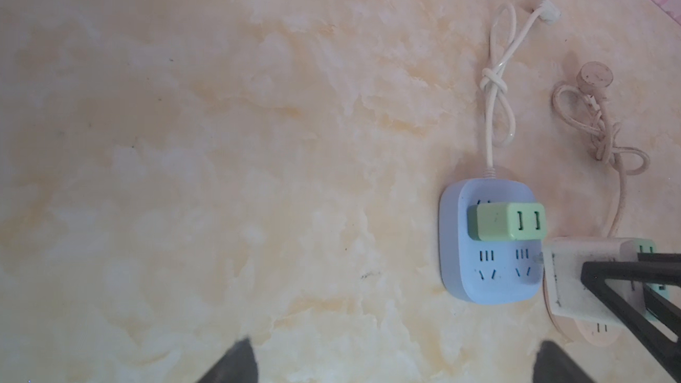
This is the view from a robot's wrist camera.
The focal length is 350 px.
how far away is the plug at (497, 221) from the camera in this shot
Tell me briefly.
Maybe 26 centimetres.
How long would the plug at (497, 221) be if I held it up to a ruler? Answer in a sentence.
I'd put the plug at (497, 221) at 6 centimetres.
